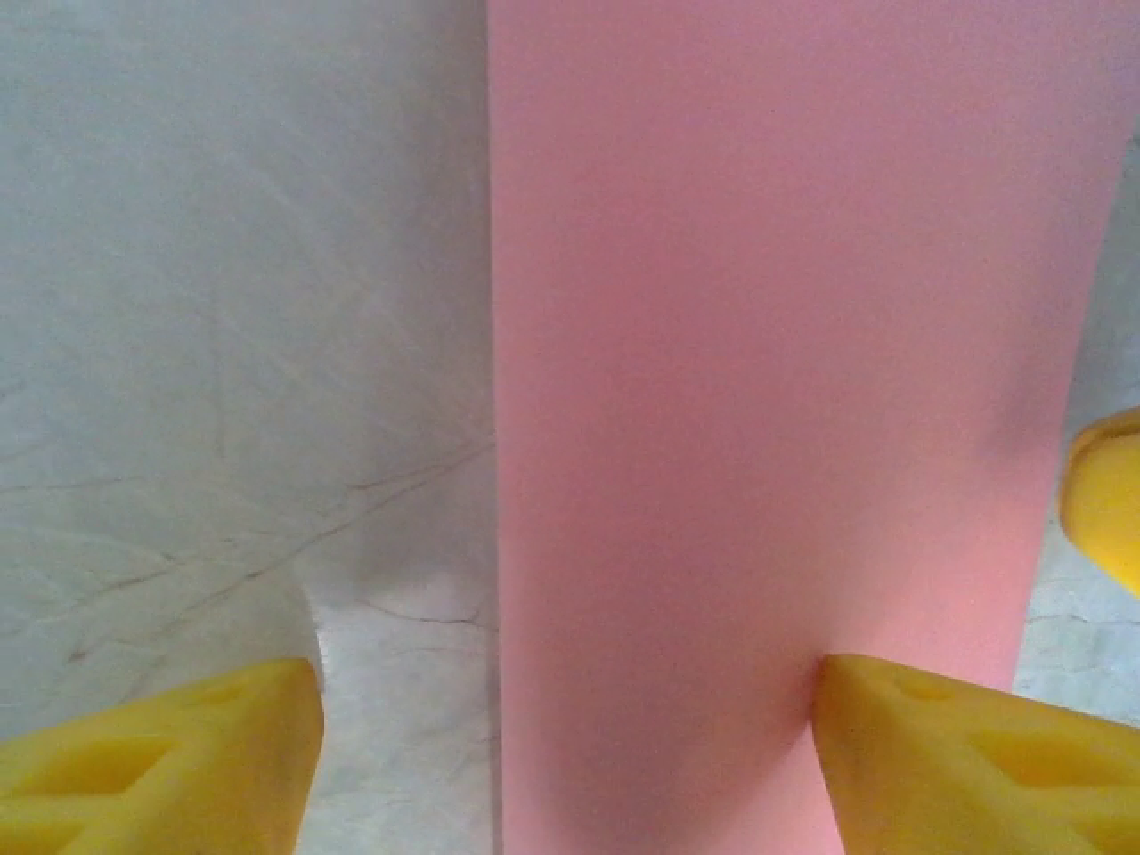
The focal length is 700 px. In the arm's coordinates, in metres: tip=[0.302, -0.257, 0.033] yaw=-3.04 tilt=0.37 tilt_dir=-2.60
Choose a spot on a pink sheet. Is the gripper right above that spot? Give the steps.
Pink sheet: pixel (797, 230)
Spot straight below the gripper: (536, 642)
Offset right in the picture ≈ 0.038 m
Offset up in the picture ≈ 0.058 m
Picture right, in the arm's axes = (cos(yaw), sin(yaw)) = (cos(-3.04), sin(-3.04)) = (-0.995, -0.101)
Picture up, in the arm's axes = (-sin(yaw), cos(yaw)) = (0.101, -0.995)
Move = offset right * picture right + offset up * picture up = 0.038 * (-0.995, -0.101) + 0.058 * (0.101, -0.995) = (-0.032, -0.062) m
Target = tip + move = (0.302, -0.257) + (-0.032, -0.062) = (0.270, -0.319) m
Length of the move = sqrt((-0.032)^2 + (-0.062)^2) = 0.070 m
Lined up (within 0.02 m)? 0.070 >= 0.02, so no
